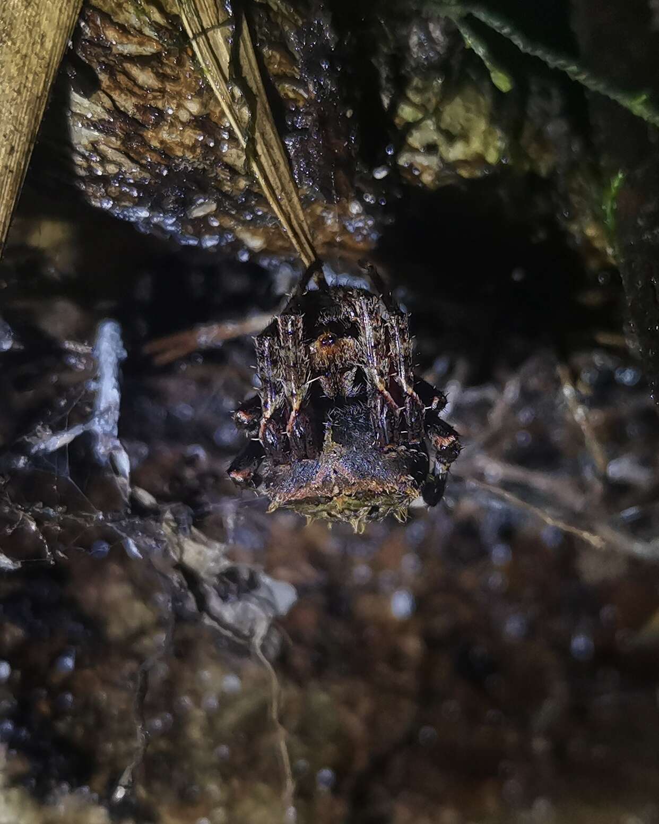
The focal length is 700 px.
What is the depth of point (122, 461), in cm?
5.9
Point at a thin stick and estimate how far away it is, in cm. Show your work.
Pixel: (581, 419)
Endpoints: (558, 364), (605, 474)
Span in pixels = √((605 − 558)² + (474 − 364)²) = 120 px
Real span ≈ 1.1 cm
Depth = focal length × real span / span in pixels = 700 × 1.1 / 120 = 6.4 cm
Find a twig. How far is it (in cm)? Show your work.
Pixel: (277, 721)
Endpoints: (260, 634), (292, 808)
Span in pixels = √((292 − 260)² + (808 − 634)²) = 177 px
Real span ≈ 1.6 cm
Depth = focal length × real span / span in pixels = 700 × 1.6 / 177 = 6.3 cm
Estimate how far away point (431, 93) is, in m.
0.047
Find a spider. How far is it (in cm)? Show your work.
Pixel: (342, 410)
Endpoints: (317, 264), (362, 528)
Span in pixels = √((362 − 317)² + (528 − 264)²) = 268 px
Real span ≈ 1.8 cm
Depth = focal length × real span / span in pixels = 700 × 1.8 / 268 = 4.7 cm
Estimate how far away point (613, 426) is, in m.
0.064
